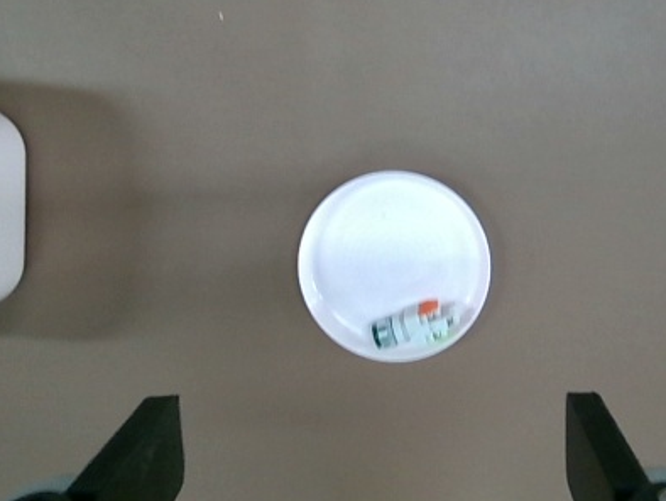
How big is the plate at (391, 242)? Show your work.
Real size ≈ 18.4 cm
Edge pixels: (298, 266), (489, 266)
Size in pixels = 489 − 298 = 191 px
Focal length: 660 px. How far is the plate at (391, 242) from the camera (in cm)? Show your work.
Depth = focal length × real size ÷ size in pixels = 660 × 18.4 ÷ 191 = 63.6 cm
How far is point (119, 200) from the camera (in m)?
0.65
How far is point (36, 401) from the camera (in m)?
0.68
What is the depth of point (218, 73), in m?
0.63
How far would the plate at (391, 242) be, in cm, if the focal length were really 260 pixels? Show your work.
Depth = focal length × real size ÷ size in pixels = 260 × 18.4 ÷ 191 = 25.0 cm
